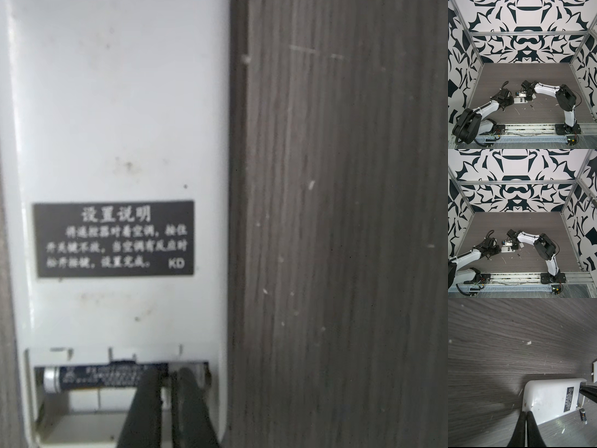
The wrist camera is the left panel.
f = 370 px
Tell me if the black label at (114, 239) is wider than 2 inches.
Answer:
No.
